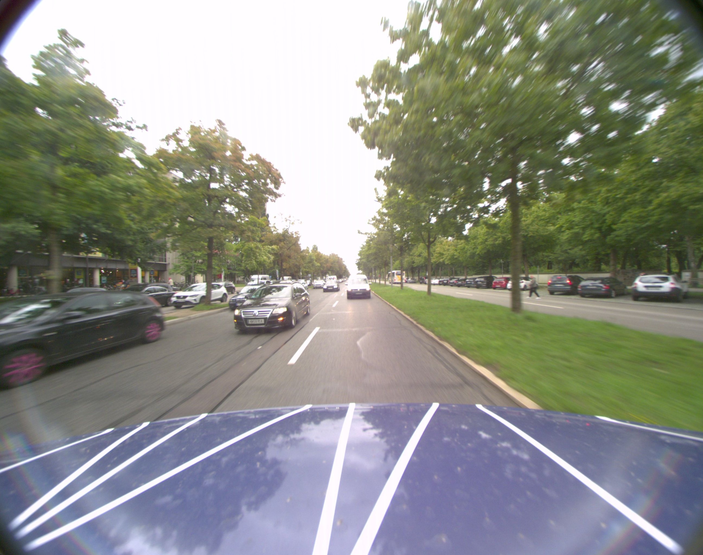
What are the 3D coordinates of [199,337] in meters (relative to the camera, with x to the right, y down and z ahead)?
(-4.82, 1.80, 7.75)

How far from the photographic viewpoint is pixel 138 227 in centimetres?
1253

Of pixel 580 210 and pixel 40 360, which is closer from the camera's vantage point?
pixel 40 360

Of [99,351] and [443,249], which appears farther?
[443,249]

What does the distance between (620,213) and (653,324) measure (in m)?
13.7

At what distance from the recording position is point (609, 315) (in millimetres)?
9934

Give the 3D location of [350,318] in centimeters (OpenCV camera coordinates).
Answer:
(-10, 155, 1007)

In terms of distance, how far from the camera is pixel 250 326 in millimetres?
6919

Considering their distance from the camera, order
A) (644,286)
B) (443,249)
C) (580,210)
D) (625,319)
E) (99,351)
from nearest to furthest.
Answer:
1. (99,351)
2. (625,319)
3. (644,286)
4. (580,210)
5. (443,249)

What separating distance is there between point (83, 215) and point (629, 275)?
45212 mm

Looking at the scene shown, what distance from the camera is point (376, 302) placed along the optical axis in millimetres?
15677

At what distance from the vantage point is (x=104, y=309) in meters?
5.60

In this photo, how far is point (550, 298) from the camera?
1836 cm

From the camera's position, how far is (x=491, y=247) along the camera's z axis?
31.1 metres

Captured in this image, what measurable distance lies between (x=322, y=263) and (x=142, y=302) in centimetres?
4226

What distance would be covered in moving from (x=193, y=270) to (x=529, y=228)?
43.6m

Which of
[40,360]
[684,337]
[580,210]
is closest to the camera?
[40,360]

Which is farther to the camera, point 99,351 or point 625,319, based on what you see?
point 625,319

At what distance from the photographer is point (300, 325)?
8.77 m

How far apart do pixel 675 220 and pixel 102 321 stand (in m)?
24.8

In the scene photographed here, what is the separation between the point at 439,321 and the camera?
25.2 feet

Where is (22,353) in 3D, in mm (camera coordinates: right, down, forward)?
(-5381, 1197, 4016)

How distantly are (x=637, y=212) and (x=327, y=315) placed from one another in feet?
62.1
